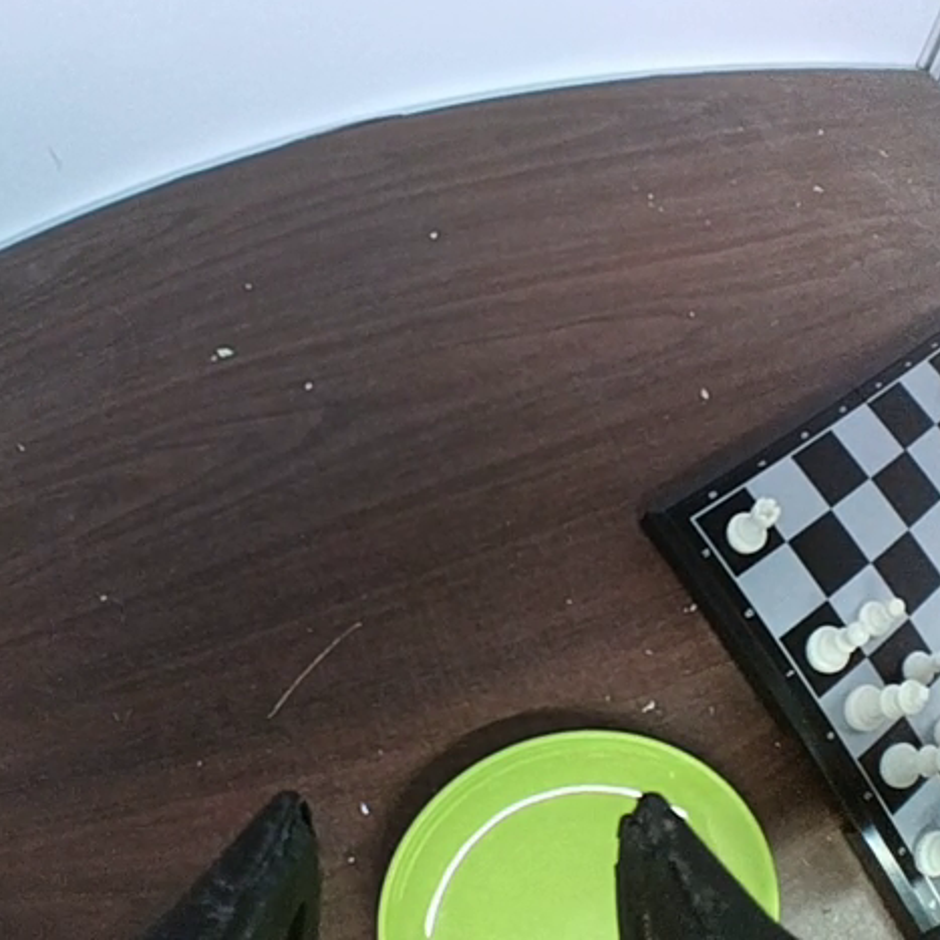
Right now, the white pawn located at column 749, row 528 is 8.6 in from the gripper tips.
With the gripper as reference, the green plate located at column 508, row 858 sits to the right.
The gap from the gripper tips to the board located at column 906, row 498 is around 11.5 in.
In the pointing direction, the distance still to close between the jaws and the green plate is 3.4 in.
The up/down offset of the green plate from the tool axis, in the end effector's frame, is 5.5 in down.
